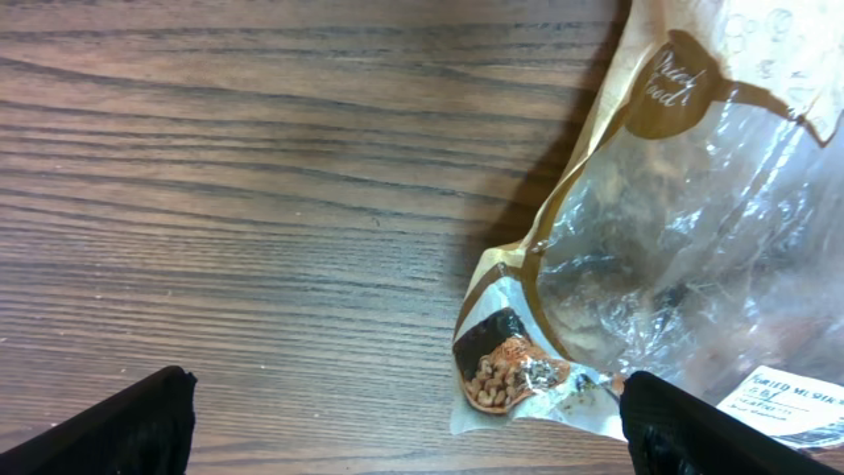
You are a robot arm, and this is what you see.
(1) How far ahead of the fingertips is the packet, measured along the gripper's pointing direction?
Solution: about 1.8 centimeters
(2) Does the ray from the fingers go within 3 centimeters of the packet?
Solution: no
